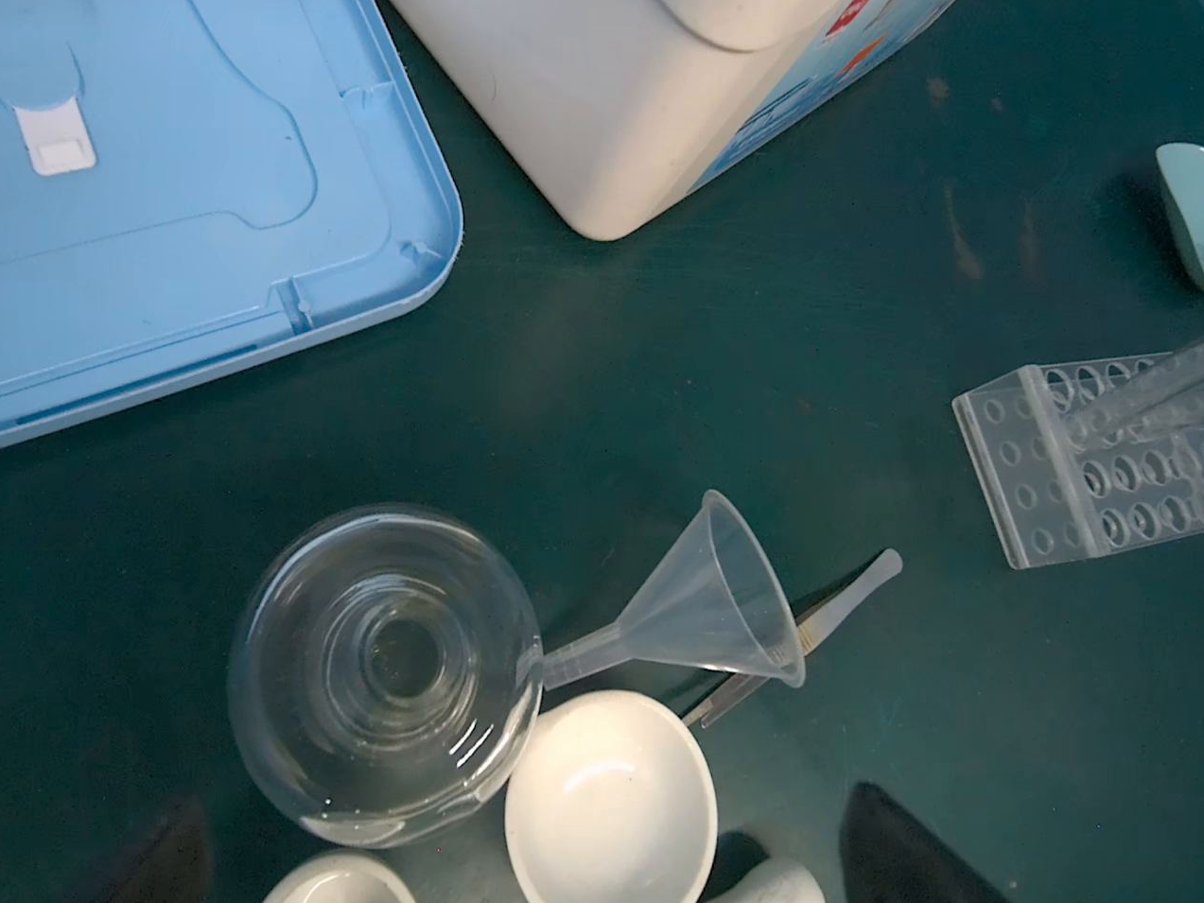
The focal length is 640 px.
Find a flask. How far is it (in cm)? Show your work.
Pixel: (388, 673)
Opposite edges: (247, 608), (523, 746)
Size in pixels = √((523 − 247)² + (746 − 608)²) = 309 px
Physical size ≈ 7.5 cm
Distance = focal length × physical size / size in pixels = 640 × 7.5 / 309 = 15.5 cm
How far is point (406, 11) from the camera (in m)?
0.256
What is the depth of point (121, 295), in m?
0.205
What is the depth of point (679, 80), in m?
0.177
